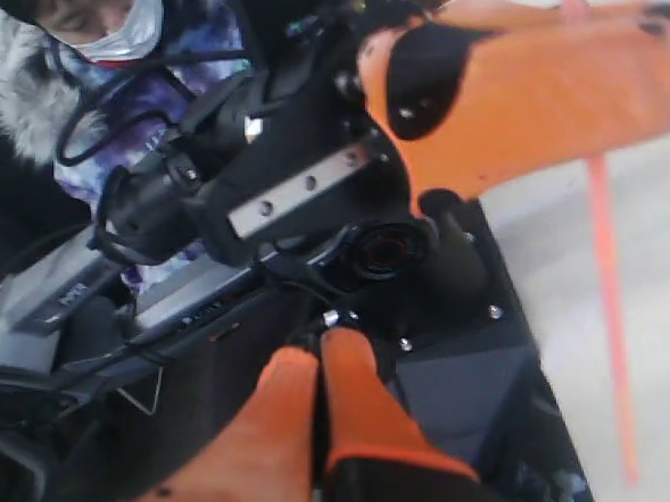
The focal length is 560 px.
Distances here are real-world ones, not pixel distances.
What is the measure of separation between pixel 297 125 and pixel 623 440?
0.949 ft

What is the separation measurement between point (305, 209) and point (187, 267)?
0.735ft

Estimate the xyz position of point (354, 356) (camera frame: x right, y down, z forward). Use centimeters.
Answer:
(0.3, 1.9, 10.3)

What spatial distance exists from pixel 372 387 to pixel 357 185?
125 mm

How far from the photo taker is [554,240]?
1.498 ft

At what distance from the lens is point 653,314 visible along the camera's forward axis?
38.5cm

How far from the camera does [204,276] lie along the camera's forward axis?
0.40m

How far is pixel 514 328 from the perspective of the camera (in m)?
0.41

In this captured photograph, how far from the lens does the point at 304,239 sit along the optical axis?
13.81 inches

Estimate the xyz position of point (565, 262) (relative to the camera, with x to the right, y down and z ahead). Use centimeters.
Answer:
(17.8, 0.9, 44.0)

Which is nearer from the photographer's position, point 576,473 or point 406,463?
point 406,463

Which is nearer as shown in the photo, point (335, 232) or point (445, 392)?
point (335, 232)

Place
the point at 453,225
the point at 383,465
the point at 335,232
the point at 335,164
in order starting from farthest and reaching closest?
the point at 453,225
the point at 335,232
the point at 335,164
the point at 383,465

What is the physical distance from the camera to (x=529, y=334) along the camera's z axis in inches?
16.15

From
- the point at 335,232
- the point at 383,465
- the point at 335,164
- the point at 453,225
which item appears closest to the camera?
the point at 383,465

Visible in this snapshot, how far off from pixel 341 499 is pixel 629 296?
392mm

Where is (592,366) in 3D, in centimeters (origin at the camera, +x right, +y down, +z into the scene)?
(17.2, 7.7, 38.6)

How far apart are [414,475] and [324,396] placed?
29 mm

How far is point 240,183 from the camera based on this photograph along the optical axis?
0.22m

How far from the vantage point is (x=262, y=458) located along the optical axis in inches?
2.84

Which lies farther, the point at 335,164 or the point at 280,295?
the point at 280,295

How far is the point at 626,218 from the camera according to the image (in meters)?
0.43
